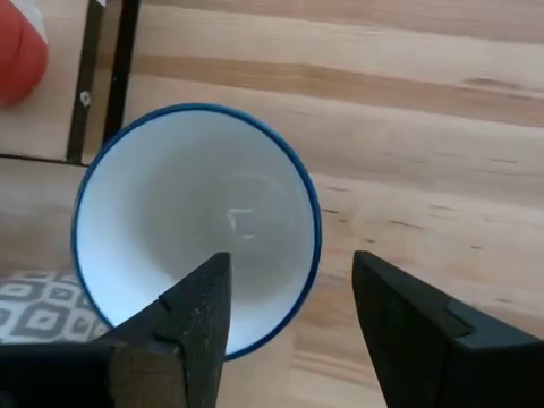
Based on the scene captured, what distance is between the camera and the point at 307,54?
0.707 ft

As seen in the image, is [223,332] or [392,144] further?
[392,144]

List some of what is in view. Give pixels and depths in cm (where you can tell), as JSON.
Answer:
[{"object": "blue-rimmed mug", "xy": [197, 221]}, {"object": "patterned mug", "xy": [5, 308], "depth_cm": 15.4}]

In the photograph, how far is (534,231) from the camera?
204 millimetres

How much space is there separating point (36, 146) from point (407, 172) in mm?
202

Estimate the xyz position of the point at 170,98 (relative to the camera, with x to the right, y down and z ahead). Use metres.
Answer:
(-0.063, -0.066, 0.226)

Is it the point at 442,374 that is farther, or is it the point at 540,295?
the point at 540,295

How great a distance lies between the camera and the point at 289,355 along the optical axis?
221 millimetres

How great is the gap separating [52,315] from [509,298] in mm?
241

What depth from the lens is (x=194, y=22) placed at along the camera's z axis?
0.223 metres

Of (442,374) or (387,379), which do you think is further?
(387,379)

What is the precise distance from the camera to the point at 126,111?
229mm

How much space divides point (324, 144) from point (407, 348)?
0.155 m

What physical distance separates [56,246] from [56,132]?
0.088 metres

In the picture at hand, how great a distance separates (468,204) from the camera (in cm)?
20.8

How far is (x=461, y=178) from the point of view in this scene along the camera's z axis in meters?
0.208

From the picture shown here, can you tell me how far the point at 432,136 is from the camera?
209 millimetres

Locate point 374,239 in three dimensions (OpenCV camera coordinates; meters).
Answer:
(0.059, 0.021, 0.214)
